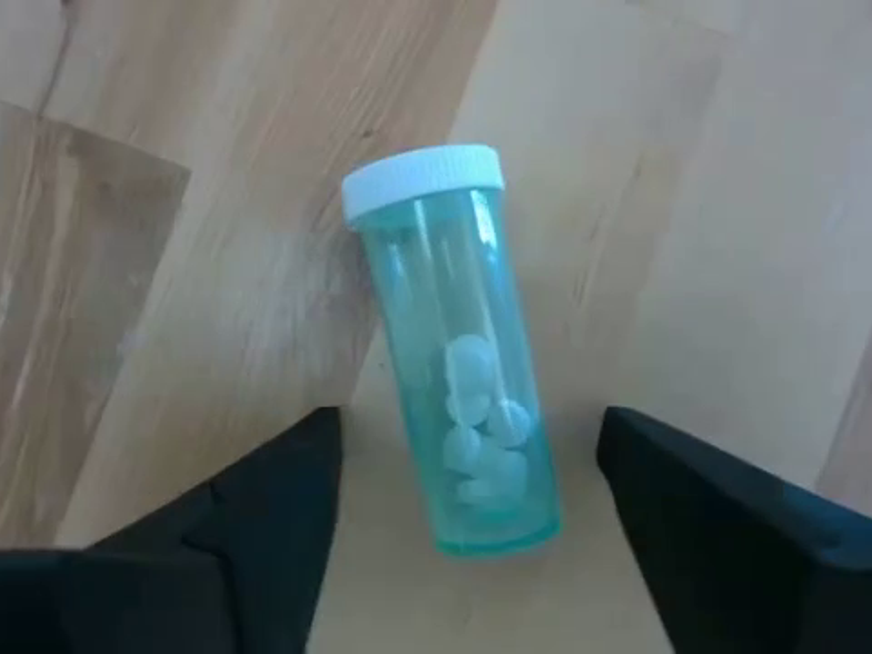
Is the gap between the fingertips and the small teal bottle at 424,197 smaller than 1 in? No
